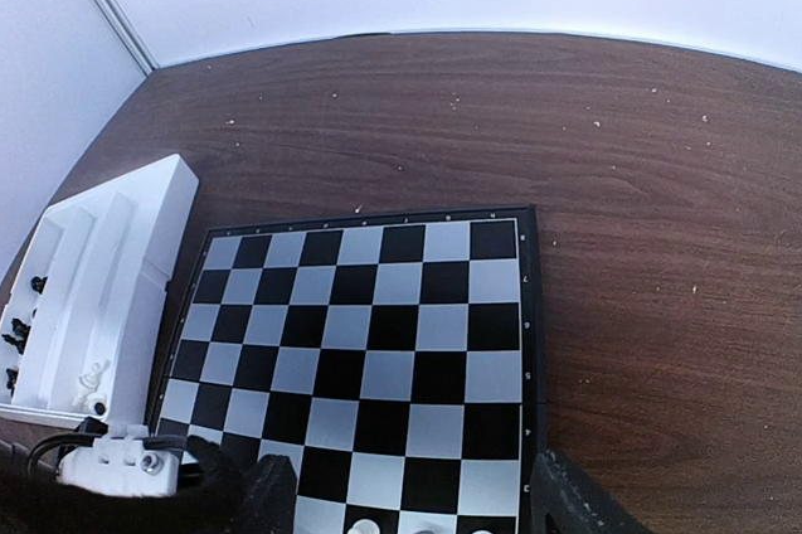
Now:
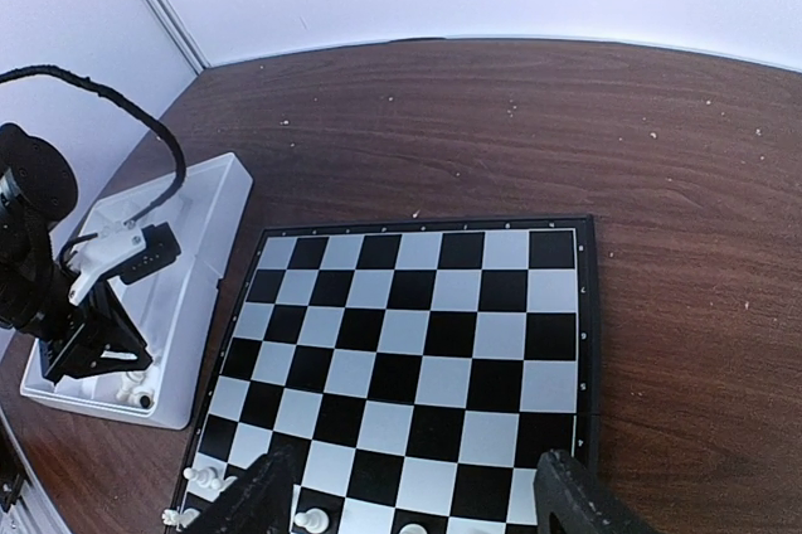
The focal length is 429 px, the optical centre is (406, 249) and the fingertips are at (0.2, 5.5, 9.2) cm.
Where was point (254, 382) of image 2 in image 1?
[203, 383]
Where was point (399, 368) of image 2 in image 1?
[344, 363]
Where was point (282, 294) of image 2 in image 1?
[228, 293]
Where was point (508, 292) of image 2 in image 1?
[449, 284]
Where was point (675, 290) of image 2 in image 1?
[620, 276]
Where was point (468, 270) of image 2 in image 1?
[410, 263]
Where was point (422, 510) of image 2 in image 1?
[373, 505]
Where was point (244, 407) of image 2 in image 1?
[195, 409]
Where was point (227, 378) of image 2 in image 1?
[177, 380]
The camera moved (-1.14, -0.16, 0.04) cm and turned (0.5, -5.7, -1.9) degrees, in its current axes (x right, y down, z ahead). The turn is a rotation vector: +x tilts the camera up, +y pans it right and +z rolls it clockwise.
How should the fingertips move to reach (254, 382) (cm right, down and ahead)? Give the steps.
Match in image 1: (203, 383)
Lens distortion: too large to triangulate
Estimated depth ≈ 28.8 cm
Right of the camera ≈ -11.1 cm
Down from the camera ≈ 9.7 cm
Offset = (right, down, depth) − fingertips = (-11.1, 9.7, 28.8) − (0.2, 5.5, 9.2) = (-11.3, 4.2, 19.6) cm
Between the fingers? no
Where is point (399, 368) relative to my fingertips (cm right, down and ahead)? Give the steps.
Match in image 1: (344, 363)
Lens distortion: too large to triangulate
Estimated depth ≈ 26.4 cm
Right of the camera ≈ -0.5 cm
Down from the camera ≈ 7.5 cm
Offset = (right, down, depth) − fingertips = (-0.5, 7.5, 26.4) − (0.2, 5.5, 9.2) = (-0.7, 2.0, 17.2) cm
Between the fingers? no
